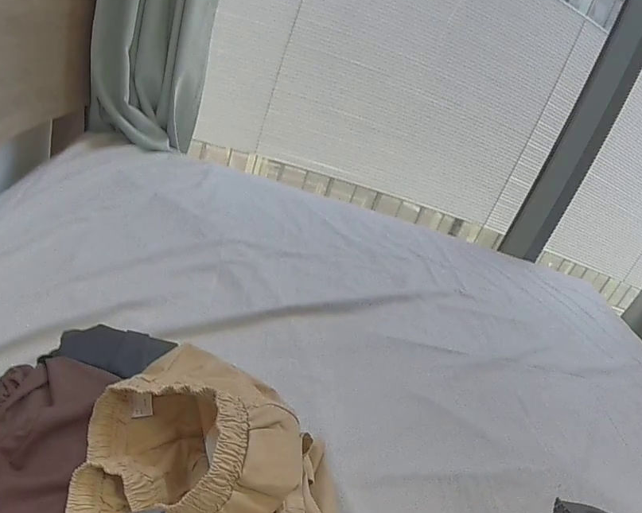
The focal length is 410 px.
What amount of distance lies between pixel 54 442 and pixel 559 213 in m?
1.649

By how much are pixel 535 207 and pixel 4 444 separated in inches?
66.54

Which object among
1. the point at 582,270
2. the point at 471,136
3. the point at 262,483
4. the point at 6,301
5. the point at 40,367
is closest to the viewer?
the point at 262,483

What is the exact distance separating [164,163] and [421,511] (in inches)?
41.58

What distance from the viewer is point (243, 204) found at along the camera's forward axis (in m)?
1.050

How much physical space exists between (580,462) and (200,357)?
2.130 feet

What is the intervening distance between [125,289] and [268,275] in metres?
0.269

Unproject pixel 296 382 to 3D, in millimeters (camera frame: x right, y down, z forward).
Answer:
(-37, 179, 569)

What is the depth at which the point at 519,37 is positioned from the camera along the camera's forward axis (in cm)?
125.3

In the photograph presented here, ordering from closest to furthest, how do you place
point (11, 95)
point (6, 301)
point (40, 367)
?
point (40, 367) < point (6, 301) < point (11, 95)

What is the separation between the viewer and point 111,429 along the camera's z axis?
367 millimetres

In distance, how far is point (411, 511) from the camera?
435 mm

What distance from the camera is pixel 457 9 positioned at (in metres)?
1.223

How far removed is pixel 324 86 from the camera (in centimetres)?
135.3

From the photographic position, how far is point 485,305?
39.77 inches

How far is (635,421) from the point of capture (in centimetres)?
74.9

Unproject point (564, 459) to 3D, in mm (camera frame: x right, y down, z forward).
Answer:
(415, 339, 579)

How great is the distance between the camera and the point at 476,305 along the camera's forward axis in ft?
3.250

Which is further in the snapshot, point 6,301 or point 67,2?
point 67,2

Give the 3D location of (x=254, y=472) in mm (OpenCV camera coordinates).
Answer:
(-53, 165, 292)

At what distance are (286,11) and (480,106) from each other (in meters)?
0.724

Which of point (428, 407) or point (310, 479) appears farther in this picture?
point (428, 407)

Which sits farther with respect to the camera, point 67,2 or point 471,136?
point 471,136
